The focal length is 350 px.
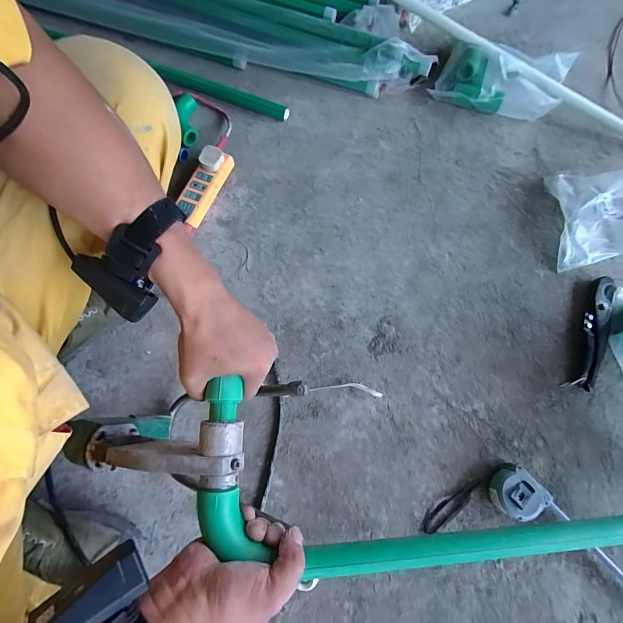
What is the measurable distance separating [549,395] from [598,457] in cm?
10.4

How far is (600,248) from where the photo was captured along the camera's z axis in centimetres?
57.1

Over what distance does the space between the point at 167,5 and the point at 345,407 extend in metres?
0.878

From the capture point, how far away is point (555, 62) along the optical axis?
63.8cm

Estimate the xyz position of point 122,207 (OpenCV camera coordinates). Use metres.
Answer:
(-0.145, -0.080, 0.268)

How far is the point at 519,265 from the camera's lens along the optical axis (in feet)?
1.955

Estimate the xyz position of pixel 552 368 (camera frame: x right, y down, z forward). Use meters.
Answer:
(0.376, 0.089, 0.544)

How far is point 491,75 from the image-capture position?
0.643 meters

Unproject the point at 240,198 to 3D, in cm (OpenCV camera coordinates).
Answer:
(-13.2, -21.2, 65.4)

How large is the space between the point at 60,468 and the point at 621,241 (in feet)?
3.095

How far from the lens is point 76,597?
23.2 centimetres

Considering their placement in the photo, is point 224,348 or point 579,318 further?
point 579,318

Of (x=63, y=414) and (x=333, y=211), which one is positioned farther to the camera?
(x=333, y=211)

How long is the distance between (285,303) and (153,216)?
0.327 meters

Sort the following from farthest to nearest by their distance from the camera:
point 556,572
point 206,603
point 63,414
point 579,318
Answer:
point 579,318 > point 556,572 > point 63,414 > point 206,603

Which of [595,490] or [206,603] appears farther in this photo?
[595,490]

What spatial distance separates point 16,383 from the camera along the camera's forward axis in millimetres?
211

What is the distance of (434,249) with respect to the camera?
2.006 ft

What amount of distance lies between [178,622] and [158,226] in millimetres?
295

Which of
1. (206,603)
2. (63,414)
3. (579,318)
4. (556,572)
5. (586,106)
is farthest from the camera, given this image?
(586,106)

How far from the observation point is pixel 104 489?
0.513 metres

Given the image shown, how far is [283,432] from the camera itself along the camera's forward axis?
0.532 m

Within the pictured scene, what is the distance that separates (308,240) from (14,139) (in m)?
0.431
